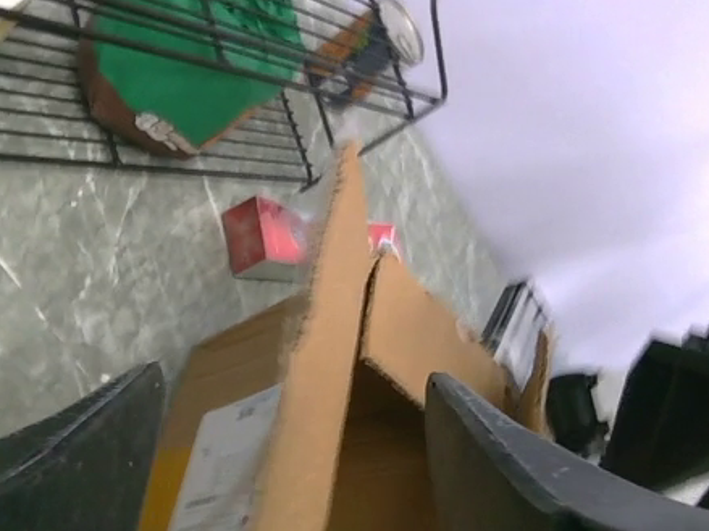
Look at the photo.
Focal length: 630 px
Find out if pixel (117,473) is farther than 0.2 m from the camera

No

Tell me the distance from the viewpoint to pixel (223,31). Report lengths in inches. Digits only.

15.0

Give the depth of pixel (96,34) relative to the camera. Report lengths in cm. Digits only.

30.7

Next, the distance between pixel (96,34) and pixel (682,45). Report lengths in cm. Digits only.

66.7

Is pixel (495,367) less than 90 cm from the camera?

Yes

